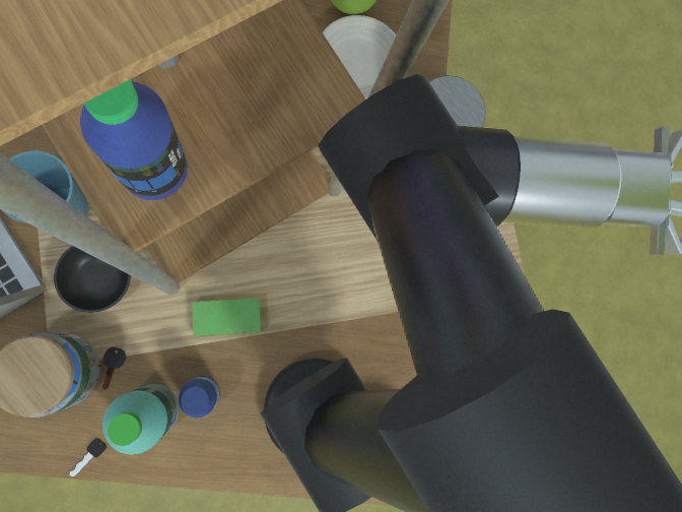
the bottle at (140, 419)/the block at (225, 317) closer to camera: bottle
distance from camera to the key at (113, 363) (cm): 67.8
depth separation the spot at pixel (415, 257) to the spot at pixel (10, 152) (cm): 39.2
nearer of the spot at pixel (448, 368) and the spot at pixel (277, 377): spot at pixel (448, 368)
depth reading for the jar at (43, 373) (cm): 57.1
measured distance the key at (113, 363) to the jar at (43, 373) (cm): 11.1
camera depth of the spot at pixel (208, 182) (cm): 46.6
